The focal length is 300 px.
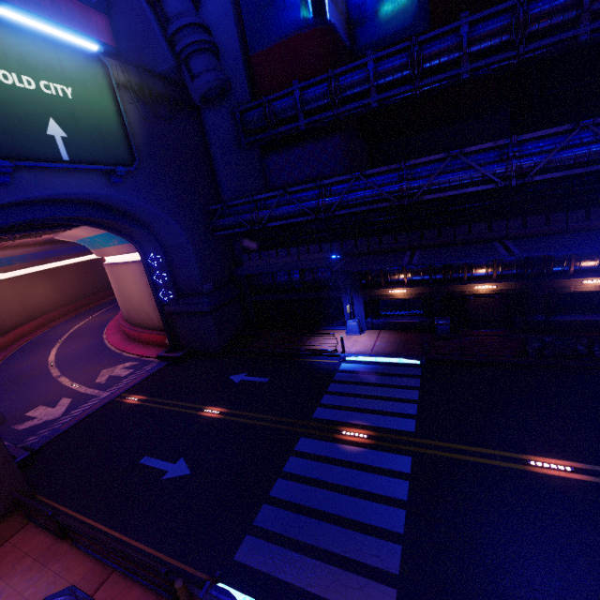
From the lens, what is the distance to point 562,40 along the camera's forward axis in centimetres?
1543

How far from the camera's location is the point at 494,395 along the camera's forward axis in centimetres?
1342

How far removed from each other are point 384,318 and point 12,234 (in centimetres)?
2330

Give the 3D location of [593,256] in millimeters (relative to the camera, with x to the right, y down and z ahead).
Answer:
(15323, -2273, 15641)

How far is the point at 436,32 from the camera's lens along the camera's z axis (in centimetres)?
1652

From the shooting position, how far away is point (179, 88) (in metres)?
20.3

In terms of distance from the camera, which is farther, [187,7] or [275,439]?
[187,7]

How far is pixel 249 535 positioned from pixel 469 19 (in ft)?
83.3

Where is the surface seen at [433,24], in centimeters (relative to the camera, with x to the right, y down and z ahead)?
(1065, -2193, 2391)

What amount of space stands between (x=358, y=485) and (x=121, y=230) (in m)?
21.6

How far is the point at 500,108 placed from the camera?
76.6 feet

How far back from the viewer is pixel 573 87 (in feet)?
94.4

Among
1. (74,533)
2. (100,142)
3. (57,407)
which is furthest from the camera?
(57,407)

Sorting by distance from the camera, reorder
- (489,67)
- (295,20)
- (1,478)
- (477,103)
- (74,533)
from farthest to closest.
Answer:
(477,103)
(295,20)
(489,67)
(1,478)
(74,533)

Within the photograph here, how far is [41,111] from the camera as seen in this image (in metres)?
13.0

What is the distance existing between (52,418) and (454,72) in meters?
31.2

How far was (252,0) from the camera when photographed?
21.8m

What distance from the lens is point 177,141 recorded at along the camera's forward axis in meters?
20.5

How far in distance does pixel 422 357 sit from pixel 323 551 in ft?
36.9

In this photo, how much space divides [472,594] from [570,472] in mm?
5270

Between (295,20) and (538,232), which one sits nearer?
(538,232)

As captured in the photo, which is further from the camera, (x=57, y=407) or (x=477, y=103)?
(x=477, y=103)

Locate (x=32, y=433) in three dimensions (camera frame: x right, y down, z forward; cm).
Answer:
(-1536, 767, 1722)
